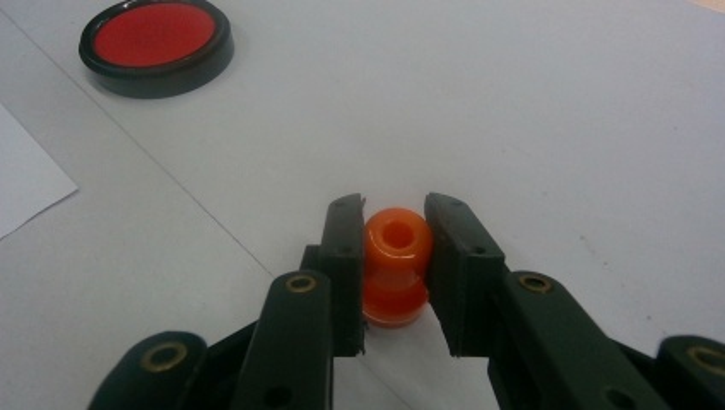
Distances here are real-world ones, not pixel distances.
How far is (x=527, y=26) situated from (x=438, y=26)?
0.05 meters

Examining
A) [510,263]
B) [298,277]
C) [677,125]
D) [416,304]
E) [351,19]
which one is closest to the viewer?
[298,277]

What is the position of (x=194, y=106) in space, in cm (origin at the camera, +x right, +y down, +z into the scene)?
(-7.7, -4.5, 16.9)

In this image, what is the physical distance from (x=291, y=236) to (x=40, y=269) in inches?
3.32

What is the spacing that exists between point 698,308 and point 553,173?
0.217 feet

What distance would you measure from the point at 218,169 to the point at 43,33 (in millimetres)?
143

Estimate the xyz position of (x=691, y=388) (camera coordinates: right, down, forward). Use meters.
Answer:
(0.046, 0.026, 0.051)

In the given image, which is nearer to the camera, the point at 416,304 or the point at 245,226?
the point at 416,304

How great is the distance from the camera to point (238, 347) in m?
0.07

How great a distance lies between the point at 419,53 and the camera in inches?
7.76

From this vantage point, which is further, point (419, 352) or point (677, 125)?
point (677, 125)

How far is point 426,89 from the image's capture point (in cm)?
18.1

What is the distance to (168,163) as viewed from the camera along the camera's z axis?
15.1cm

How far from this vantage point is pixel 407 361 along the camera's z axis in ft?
0.37

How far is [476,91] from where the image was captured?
18.2 centimetres

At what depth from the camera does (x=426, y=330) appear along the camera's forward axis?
11.6 centimetres

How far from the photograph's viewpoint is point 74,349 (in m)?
0.11

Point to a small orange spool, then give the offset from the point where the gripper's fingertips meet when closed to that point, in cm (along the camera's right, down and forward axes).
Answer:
(394, 263), offset (-0.1, 0.8, -2.3)
